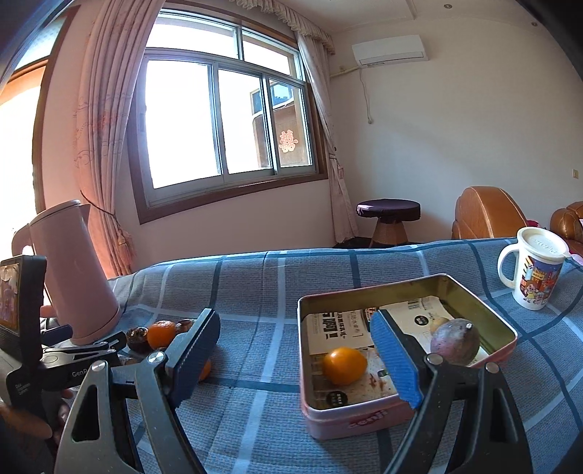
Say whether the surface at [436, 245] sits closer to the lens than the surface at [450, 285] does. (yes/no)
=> No
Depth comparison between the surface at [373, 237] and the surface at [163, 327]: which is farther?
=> The surface at [373, 237]
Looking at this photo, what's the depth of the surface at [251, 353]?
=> Roughly 0.233 m
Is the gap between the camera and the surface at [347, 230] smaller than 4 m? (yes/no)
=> Yes
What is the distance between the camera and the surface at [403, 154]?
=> Roughly 1.989 m
